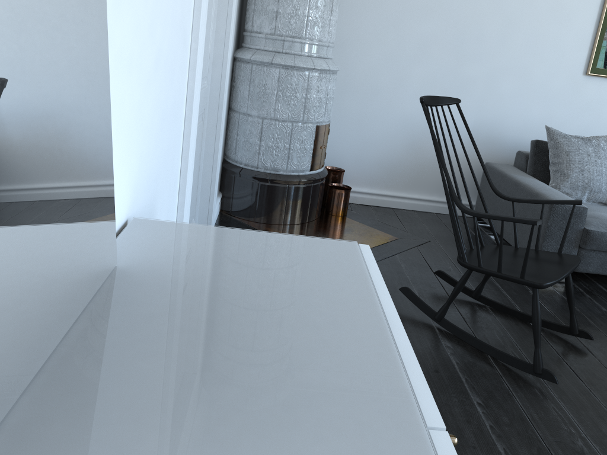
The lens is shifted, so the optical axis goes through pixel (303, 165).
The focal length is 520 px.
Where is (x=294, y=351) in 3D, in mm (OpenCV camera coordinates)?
(-153, 3311, 9302)

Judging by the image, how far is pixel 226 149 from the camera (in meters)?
3.51

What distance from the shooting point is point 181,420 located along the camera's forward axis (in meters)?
8.63

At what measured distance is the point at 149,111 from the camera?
4.17ft

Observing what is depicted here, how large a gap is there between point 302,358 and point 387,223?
20.6 feet

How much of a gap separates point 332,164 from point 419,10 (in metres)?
1.30

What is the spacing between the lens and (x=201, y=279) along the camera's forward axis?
9.82 meters

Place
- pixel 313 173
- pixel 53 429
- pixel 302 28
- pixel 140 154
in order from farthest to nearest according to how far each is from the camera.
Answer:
1. pixel 53 429
2. pixel 313 173
3. pixel 302 28
4. pixel 140 154

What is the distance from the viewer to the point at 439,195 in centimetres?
413

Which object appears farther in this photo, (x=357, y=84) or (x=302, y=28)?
(x=357, y=84)

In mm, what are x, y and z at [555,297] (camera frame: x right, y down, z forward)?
(1388, 726, 2872)

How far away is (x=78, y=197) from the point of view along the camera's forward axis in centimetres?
75

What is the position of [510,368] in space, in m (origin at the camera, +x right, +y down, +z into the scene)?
(0.84, 0.83, 2.13)

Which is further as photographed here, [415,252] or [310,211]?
[310,211]

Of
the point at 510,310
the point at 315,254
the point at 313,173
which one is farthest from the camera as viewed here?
the point at 315,254

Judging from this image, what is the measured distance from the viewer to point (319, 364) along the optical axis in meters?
9.16

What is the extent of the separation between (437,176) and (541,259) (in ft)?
5.84

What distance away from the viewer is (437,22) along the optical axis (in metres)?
3.82

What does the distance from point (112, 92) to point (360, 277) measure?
29.8 ft

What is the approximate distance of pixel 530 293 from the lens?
2875 mm

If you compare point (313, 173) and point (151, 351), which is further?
point (151, 351)

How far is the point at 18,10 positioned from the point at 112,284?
9.72 meters

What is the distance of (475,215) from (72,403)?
8.46m
